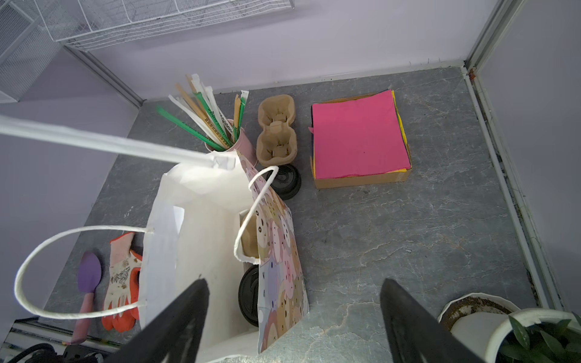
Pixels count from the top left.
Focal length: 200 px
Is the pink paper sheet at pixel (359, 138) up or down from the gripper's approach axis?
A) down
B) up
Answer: A)
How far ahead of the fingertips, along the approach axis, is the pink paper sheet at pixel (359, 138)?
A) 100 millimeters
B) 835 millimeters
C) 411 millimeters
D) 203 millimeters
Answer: C)
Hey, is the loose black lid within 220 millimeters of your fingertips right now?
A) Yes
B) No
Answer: B)
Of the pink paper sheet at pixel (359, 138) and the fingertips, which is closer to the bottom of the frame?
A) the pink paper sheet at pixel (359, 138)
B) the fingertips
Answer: B)
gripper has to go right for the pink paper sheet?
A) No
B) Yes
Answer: B)
